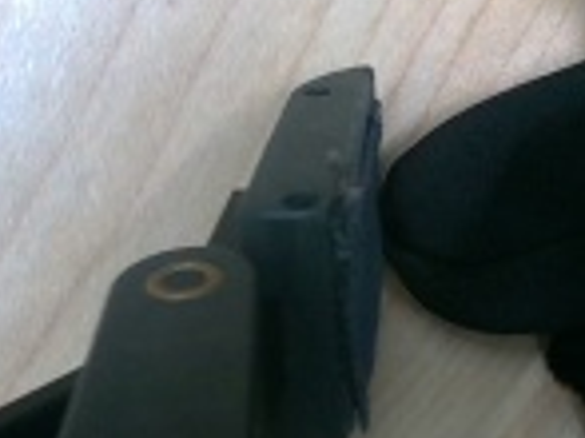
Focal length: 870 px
Distance of the spot near <503, 220> from camera < 50 millimetres? Return a boolean.
false
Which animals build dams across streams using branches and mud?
beavers
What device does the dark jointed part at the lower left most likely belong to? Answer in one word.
gripper
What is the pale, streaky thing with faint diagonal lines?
a wood-grain surface
Find the distance between point <21, 137> and the camera.
about 112 millimetres
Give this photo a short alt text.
A blurry close-up of a dark mechanical part next to a smooth, rounded black object.
Compute the depth of point <495, 201> in camera coordinates.
about 92 millimetres
